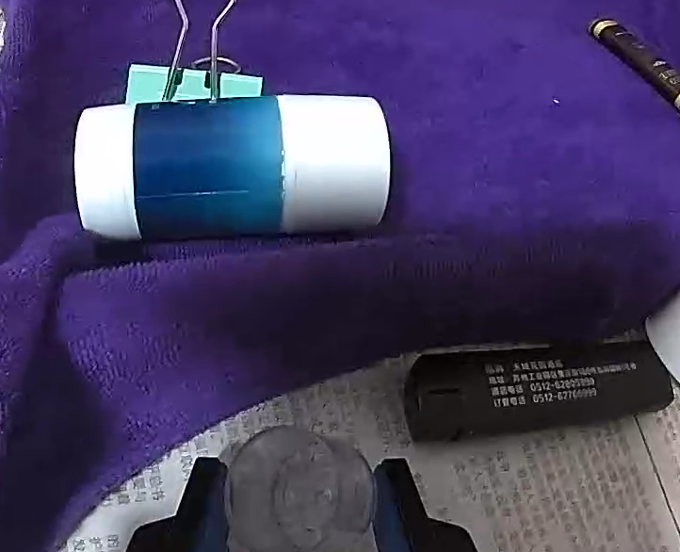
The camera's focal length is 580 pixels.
Seen from the camera, the newspaper at pixel column 544, row 523 lies at a depth of 12.9cm.
Of pixel column 6, row 549 and pixel column 238, row 481, the shallower in depth is pixel column 6, row 549.
Of pixel column 82, row 509 and pixel column 605, row 448, the one sitting further away is pixel column 605, row 448.
The camera sees pixel column 156, row 137 at a depth of 12.6cm.
In the real scene, the newspaper at pixel column 544, row 523 and pixel column 6, row 549 are separated by 12.3cm, point to point.
The estimated depth of pixel column 671, row 543 from the camera is 12.9cm.
Judging by eye, pixel column 581, row 525 is 13.0cm from the camera.
